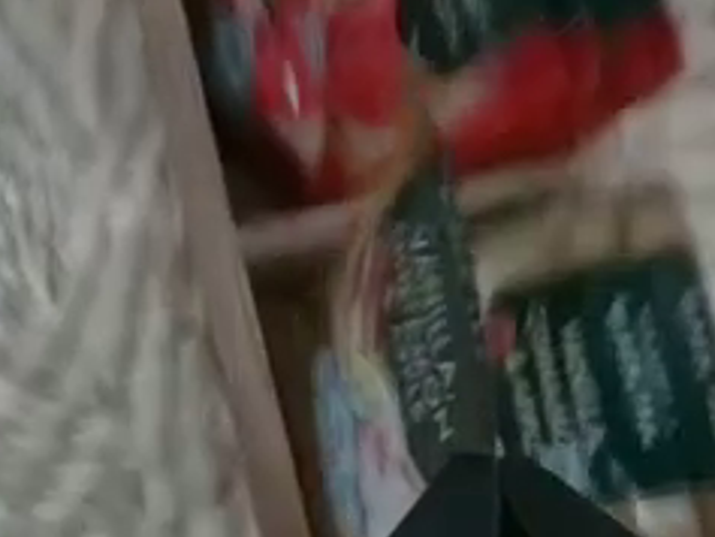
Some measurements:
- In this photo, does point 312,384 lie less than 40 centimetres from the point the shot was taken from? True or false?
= True
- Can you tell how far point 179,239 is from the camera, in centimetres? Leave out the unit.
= 21.8
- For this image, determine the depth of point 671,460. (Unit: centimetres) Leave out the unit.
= 15.4
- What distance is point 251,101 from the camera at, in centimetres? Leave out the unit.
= 18.0
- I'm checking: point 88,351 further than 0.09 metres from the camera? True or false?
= True
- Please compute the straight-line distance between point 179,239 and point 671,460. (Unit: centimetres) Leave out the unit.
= 11.6
